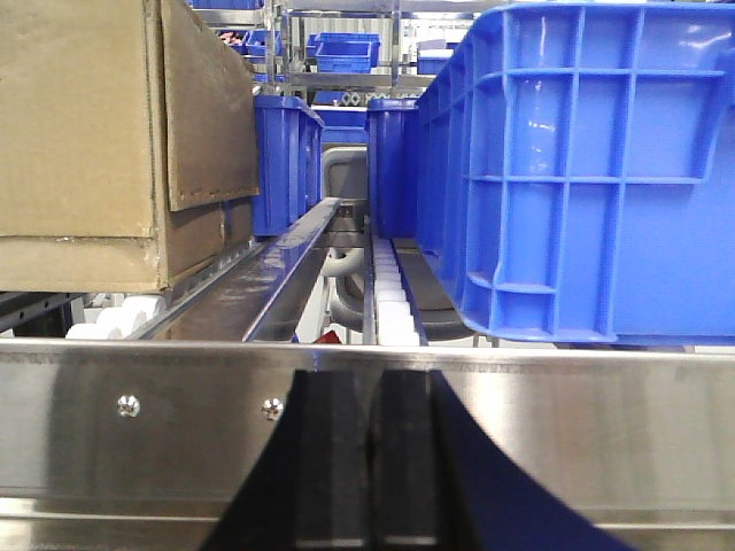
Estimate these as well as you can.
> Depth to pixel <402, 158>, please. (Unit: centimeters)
I'd say 75.5 centimeters.
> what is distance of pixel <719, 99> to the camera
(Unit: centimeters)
It's 26.7 centimeters away.
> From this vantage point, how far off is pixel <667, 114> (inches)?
It's roughly 10.8 inches from the lens.
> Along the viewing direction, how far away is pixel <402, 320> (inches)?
The camera is 14.1 inches from pixel <402, 320>.
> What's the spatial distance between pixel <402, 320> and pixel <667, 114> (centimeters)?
Just about 18.4 centimeters.
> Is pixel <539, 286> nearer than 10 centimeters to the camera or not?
No
